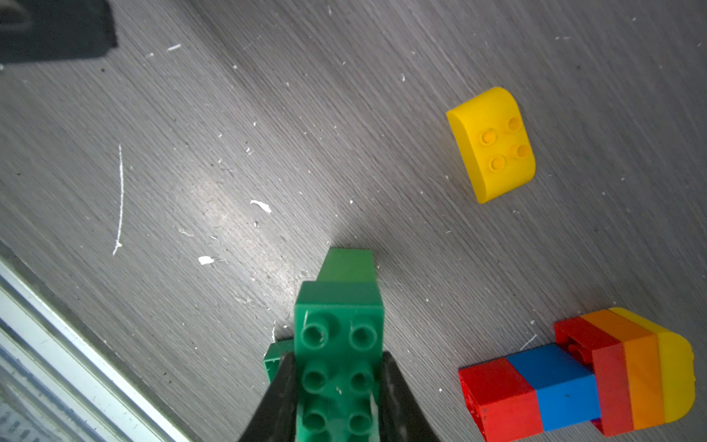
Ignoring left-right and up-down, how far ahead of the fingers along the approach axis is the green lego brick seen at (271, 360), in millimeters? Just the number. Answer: 53
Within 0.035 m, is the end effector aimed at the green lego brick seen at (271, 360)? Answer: no
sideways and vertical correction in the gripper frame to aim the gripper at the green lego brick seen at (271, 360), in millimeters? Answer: 51 to the left / 70 down
